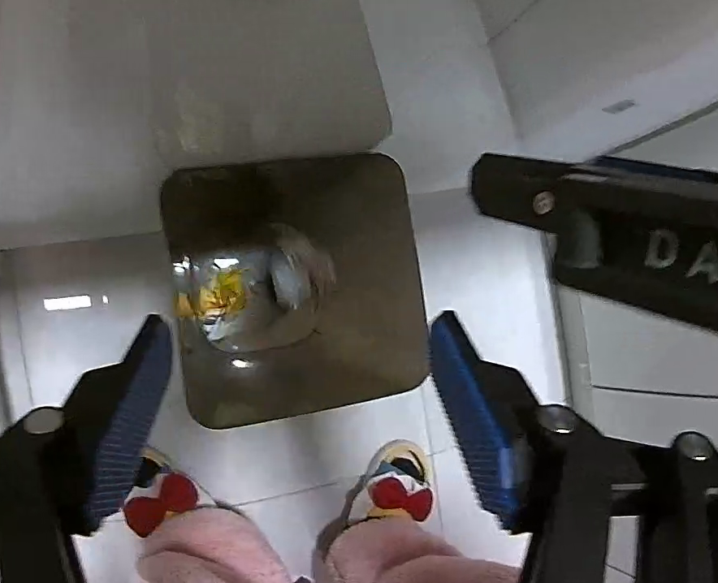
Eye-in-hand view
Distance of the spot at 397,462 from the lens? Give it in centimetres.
I'd estimate 76.4 cm.
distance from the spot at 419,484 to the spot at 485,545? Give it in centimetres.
Best guess: 23.3 cm.
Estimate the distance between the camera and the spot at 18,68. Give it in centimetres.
I'd estimate 15.1 cm.
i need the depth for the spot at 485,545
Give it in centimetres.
Somewhere near 83.2 cm.
